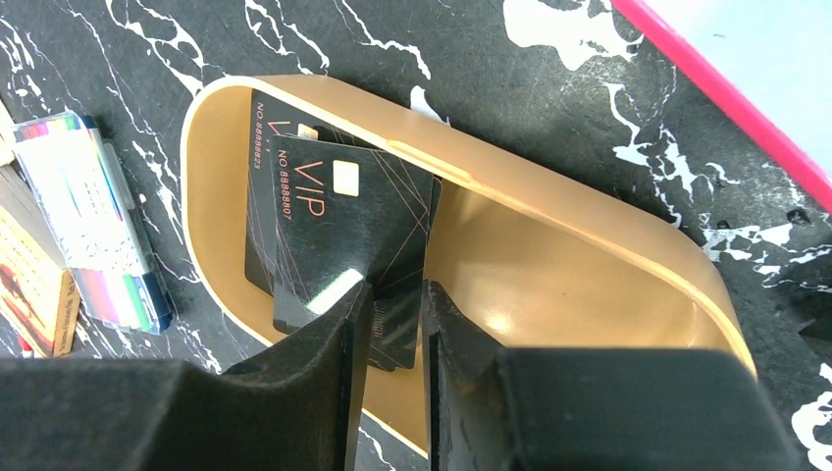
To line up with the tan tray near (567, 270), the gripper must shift right.
